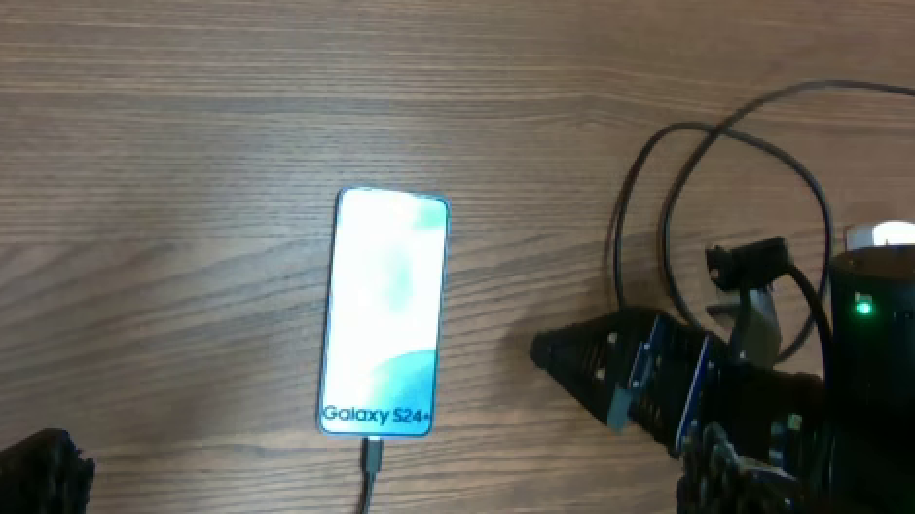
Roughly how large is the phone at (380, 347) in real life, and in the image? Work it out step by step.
Actual size ≈ 15.7 cm
Opposite edges: (374, 434), (393, 191)
Apparent size = √((393 − 374)² + (434 − 191)²) = 244 px
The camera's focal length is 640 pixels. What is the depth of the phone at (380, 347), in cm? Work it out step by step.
Depth = focal length × actual size / apparent size = 640 × 15.7 / 244 = 41.2 cm
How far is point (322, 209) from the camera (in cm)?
41.4
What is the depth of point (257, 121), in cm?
40.7
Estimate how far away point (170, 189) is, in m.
0.390
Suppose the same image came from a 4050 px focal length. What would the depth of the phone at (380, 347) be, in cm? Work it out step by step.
Depth = focal length × actual size / apparent size = 4050 × 15.7 / 244 = 260.6 cm
